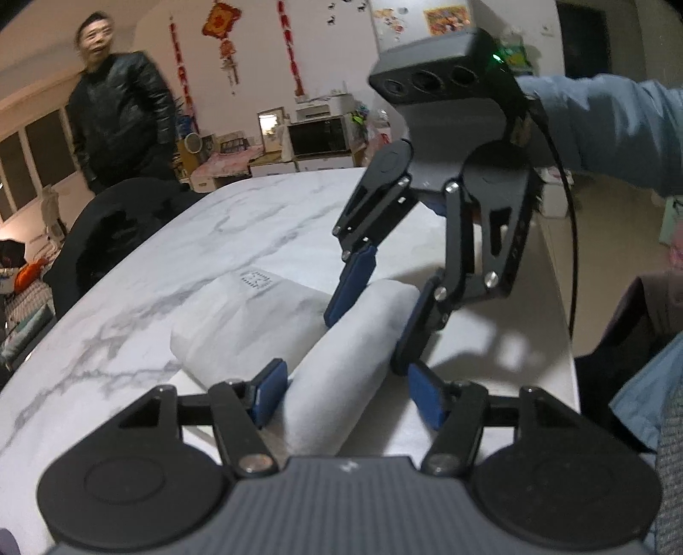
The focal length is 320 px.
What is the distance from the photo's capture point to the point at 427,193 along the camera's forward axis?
18.9 cm

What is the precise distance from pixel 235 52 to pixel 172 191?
7.228ft

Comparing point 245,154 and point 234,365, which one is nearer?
point 234,365

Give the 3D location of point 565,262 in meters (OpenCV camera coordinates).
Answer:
(1.169, -0.175, 1.455)

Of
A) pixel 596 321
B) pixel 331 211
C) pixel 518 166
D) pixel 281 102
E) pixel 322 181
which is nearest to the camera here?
pixel 518 166

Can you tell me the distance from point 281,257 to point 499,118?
0.245 m

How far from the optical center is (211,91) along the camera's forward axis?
2.385 metres

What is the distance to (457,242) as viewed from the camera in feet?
0.517

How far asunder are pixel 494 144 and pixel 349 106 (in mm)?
2280

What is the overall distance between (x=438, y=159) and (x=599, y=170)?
20.7cm

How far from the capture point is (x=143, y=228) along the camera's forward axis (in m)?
0.756

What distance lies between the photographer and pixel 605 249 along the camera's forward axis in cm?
147.8

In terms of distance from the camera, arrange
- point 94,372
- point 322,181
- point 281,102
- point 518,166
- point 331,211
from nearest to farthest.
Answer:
point 518,166, point 94,372, point 331,211, point 322,181, point 281,102

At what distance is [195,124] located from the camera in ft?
8.738

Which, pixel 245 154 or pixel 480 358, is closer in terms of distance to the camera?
pixel 480 358

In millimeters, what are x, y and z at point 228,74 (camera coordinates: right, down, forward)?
(-1138, -2026, 2239)

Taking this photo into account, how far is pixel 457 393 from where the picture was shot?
0.104 metres

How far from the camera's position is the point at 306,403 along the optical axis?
0.135 m

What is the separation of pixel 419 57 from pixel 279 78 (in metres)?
2.707

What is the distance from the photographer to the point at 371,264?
0.700ft

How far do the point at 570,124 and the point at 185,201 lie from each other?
3.383 ft

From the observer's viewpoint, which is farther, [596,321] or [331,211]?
[596,321]

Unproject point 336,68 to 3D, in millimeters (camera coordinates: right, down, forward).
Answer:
(-119, -1749, 2002)
